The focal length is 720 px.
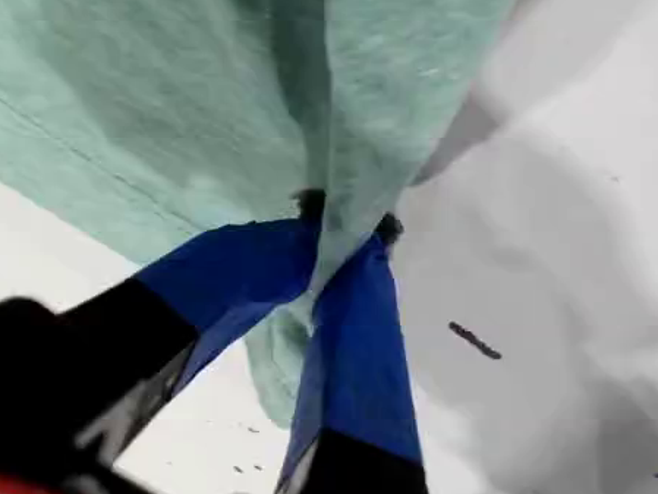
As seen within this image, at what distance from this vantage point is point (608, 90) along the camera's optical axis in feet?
0.417

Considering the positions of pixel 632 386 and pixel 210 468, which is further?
pixel 210 468

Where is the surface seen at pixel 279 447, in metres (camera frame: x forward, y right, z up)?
(0.229, -0.016, -0.065)

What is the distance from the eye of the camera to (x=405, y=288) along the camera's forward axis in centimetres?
17.0

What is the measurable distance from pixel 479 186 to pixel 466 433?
0.286 ft

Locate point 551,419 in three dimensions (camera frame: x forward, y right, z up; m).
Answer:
(0.191, 0.059, -0.046)

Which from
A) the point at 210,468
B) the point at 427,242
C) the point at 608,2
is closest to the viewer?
the point at 608,2

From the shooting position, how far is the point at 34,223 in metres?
0.195

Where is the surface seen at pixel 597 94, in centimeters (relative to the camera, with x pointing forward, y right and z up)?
(12.8, 4.7, 2.7)

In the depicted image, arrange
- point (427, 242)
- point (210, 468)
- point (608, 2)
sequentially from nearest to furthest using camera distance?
point (608, 2) < point (427, 242) < point (210, 468)

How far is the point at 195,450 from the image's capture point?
0.241 m

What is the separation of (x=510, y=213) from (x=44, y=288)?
138 millimetres

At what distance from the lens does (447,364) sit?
185 mm

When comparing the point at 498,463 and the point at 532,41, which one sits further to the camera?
the point at 498,463

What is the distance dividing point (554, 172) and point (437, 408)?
0.084m

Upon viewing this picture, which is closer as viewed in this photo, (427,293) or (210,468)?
(427,293)

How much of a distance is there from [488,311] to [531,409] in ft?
0.126

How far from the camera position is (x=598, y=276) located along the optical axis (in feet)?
0.508

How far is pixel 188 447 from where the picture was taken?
0.241 meters

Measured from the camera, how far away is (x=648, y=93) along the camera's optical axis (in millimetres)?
126

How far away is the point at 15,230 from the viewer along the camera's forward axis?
0.652ft

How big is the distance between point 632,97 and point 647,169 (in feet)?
0.052

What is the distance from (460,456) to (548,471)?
2.5 centimetres
